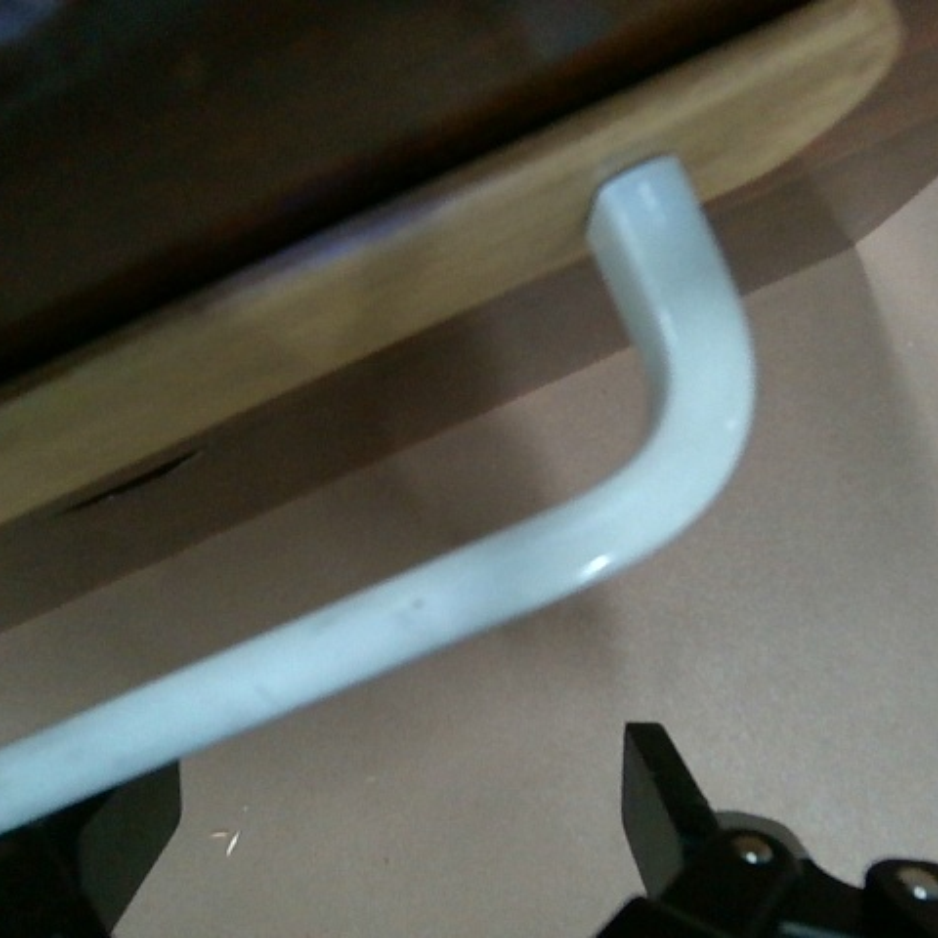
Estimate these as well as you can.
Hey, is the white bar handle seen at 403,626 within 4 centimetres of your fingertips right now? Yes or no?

No.

